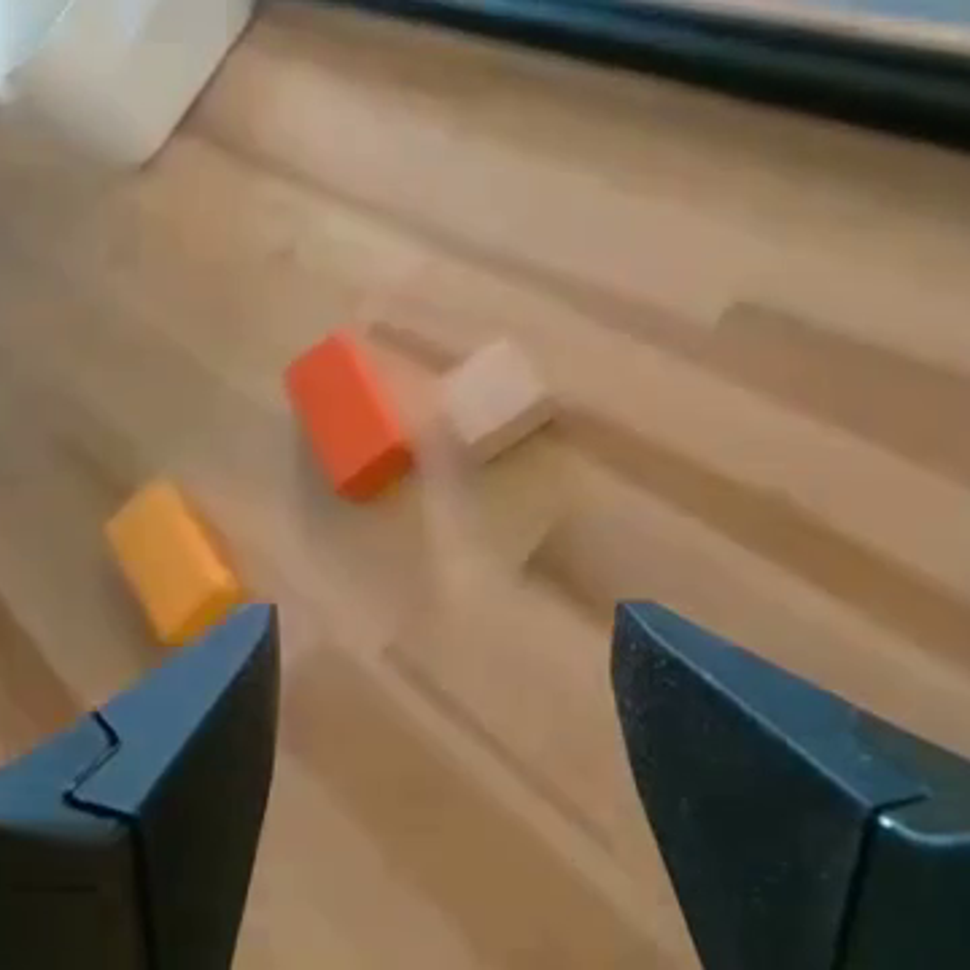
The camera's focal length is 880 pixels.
Query: What's the minimum gripper opening that fits around the orange block at column 335, row 389, in millimeters? Roughly is fine. Reply in plain English.
Result: Something like 30 millimetres.
